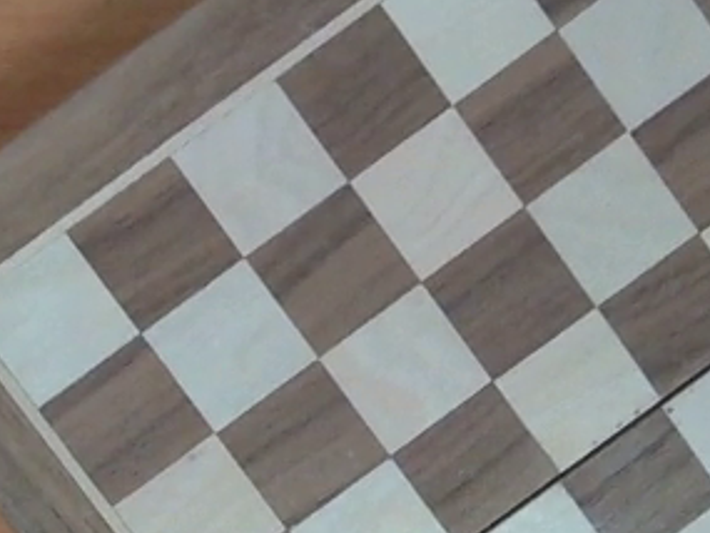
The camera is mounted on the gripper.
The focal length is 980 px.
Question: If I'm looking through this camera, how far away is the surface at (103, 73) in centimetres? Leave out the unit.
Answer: 22.6

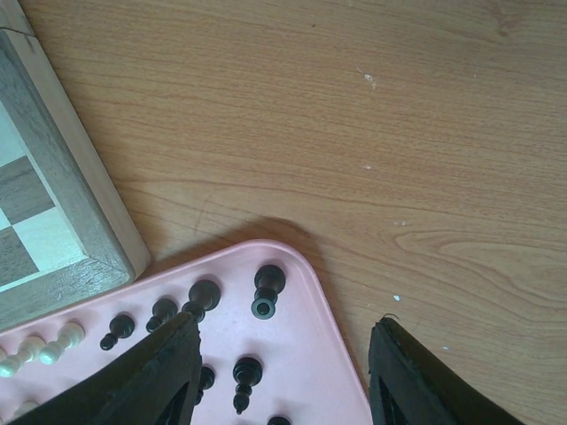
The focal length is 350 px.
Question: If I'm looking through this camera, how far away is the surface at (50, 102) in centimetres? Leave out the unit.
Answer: 18.2

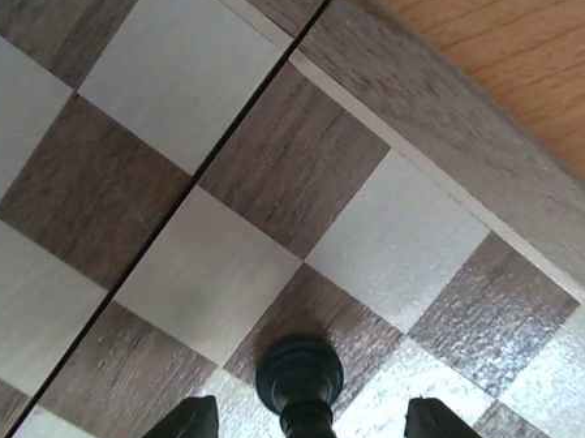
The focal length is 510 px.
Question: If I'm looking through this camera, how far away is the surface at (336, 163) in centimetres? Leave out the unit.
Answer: 10.7

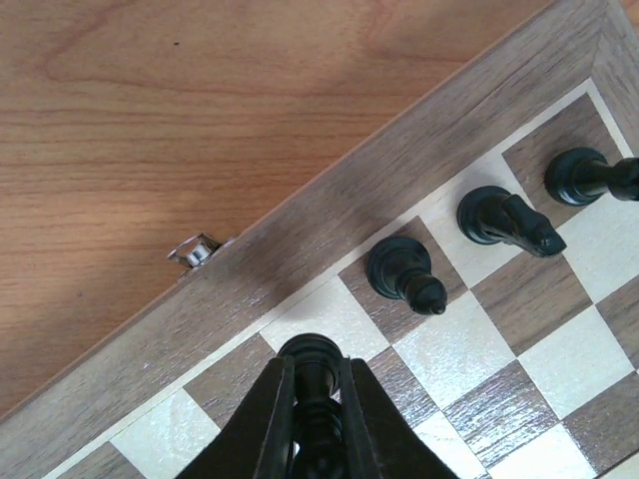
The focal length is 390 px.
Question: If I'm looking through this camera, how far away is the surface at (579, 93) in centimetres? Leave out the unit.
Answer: 11.5

